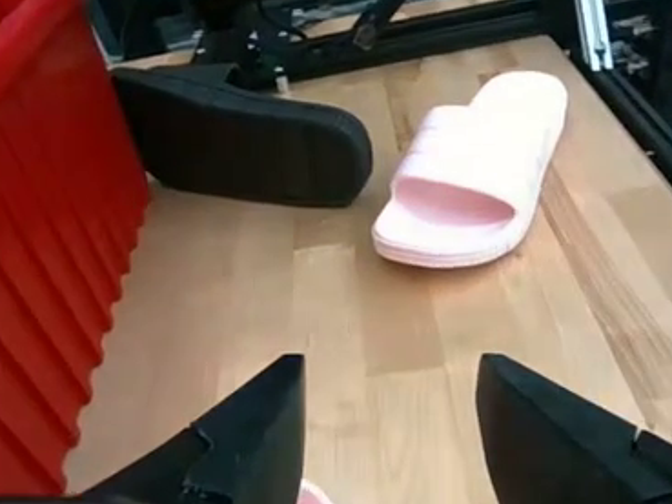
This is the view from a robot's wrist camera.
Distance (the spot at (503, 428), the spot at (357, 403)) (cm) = 26
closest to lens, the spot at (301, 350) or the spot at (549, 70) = spot at (301, 350)
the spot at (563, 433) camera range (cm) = 7
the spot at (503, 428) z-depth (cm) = 9
